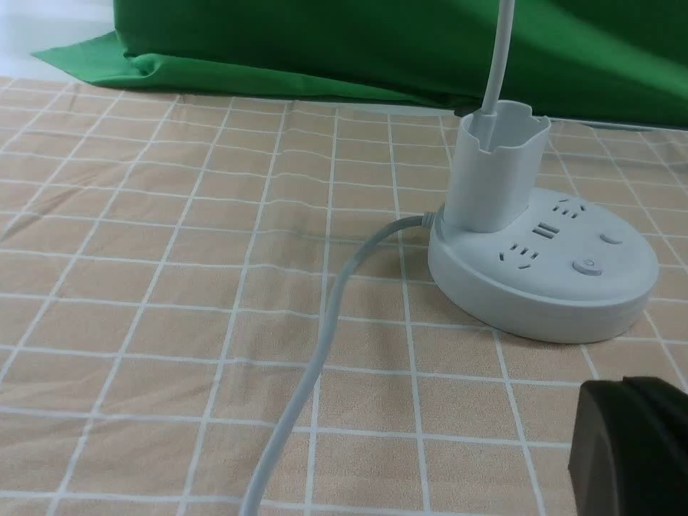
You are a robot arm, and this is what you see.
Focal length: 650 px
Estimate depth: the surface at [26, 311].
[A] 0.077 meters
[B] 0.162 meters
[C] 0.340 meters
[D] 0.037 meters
C
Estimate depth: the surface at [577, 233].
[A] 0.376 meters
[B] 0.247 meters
A
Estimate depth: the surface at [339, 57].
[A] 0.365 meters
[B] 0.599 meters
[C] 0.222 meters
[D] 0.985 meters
B
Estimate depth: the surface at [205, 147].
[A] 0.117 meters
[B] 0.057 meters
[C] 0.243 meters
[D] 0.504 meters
D
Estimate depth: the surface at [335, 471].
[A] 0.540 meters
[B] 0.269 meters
B
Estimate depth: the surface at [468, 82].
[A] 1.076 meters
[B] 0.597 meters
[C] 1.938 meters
B
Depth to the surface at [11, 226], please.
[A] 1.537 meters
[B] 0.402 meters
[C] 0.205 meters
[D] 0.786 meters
B
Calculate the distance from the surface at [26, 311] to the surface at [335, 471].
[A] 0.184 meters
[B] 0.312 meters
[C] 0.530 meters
A
